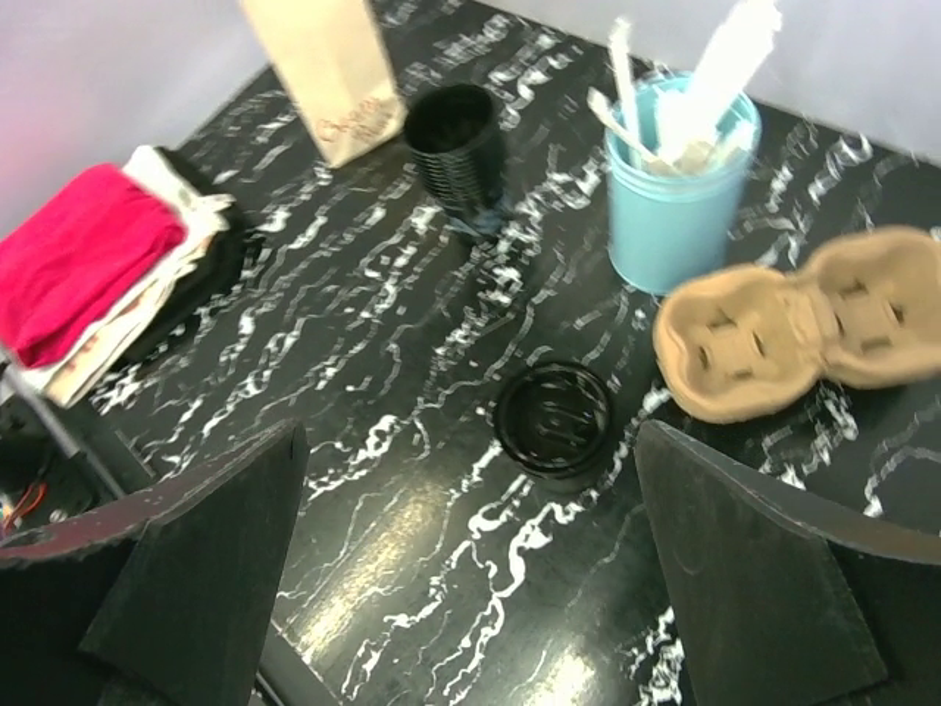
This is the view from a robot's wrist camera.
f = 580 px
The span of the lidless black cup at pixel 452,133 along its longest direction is 146 mm.
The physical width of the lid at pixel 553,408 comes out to 84 mm.
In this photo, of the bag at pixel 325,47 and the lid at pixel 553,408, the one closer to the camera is the lid.
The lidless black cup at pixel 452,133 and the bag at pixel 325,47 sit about 169 mm from each other.
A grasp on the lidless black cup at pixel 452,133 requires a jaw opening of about 79 mm.
